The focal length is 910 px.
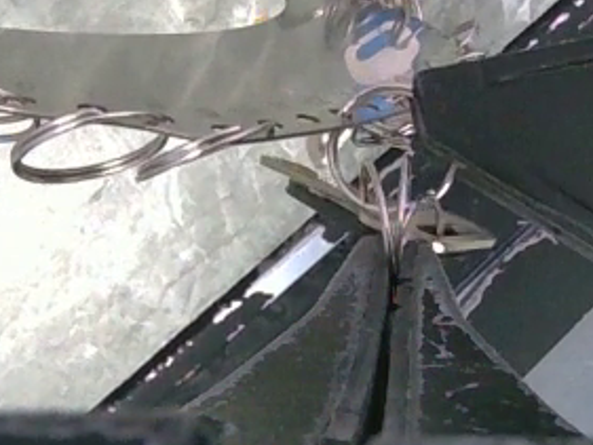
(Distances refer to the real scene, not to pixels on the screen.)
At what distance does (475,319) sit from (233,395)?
27.5cm

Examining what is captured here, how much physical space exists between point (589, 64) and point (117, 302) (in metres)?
0.196

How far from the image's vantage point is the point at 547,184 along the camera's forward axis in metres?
0.147

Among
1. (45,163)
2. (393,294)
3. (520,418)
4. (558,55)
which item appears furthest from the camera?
(45,163)

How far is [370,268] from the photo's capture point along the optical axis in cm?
12.8

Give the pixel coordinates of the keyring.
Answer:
[161,79]

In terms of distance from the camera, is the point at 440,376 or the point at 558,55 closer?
the point at 440,376

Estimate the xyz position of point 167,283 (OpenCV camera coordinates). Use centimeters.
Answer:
(-4.0, 1.9, 30.7)

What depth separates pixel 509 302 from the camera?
0.356 meters

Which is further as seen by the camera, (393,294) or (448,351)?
(393,294)

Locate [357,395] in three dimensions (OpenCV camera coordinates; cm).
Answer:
(0.6, 1.6, 8.7)

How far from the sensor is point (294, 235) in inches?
12.54

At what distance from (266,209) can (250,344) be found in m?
0.049

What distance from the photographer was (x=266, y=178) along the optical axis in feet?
1.007

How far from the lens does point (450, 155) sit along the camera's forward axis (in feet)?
0.495

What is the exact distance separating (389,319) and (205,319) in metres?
0.215

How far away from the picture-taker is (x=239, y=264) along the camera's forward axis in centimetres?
31.4

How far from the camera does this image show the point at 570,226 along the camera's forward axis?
148 millimetres
